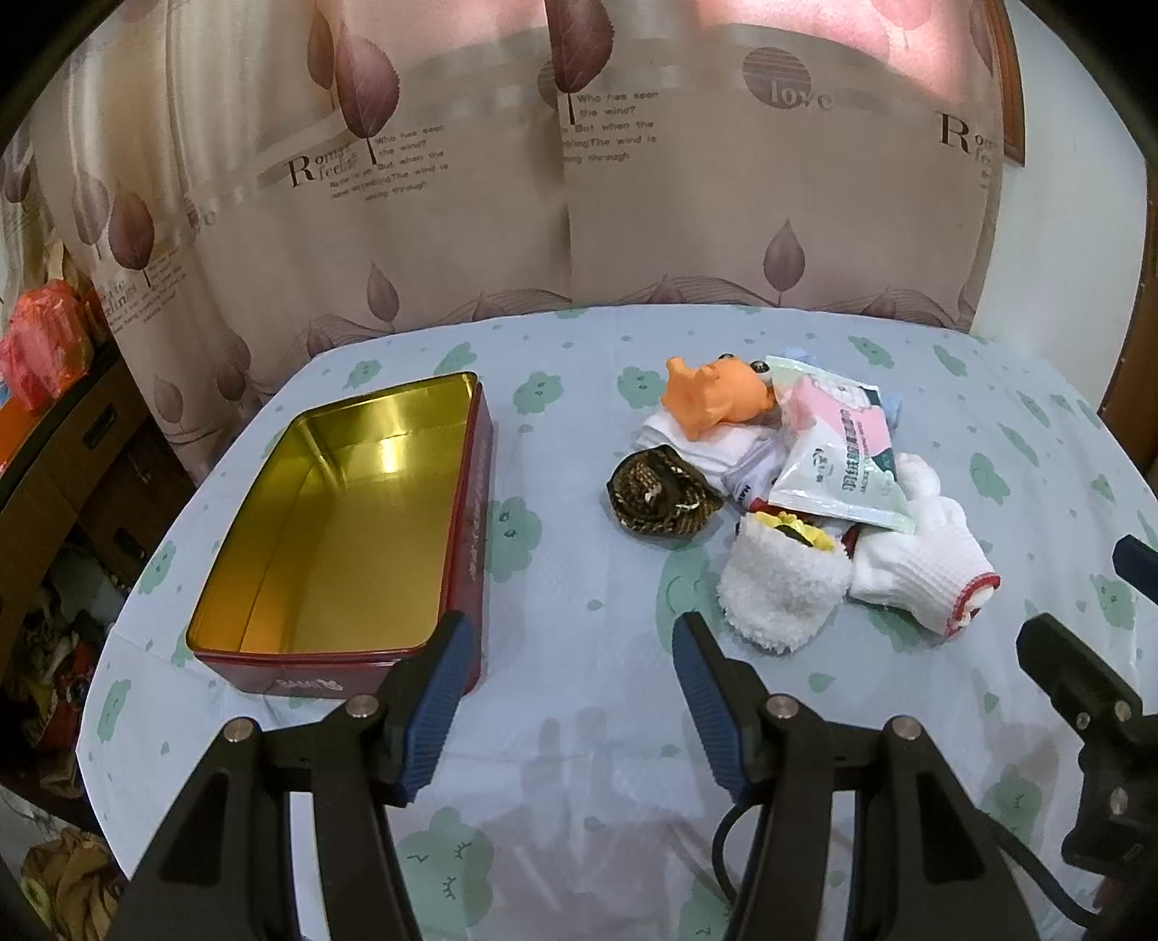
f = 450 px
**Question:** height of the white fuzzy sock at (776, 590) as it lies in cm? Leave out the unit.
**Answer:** 4.7

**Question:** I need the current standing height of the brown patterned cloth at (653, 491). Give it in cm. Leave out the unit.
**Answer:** 2.6

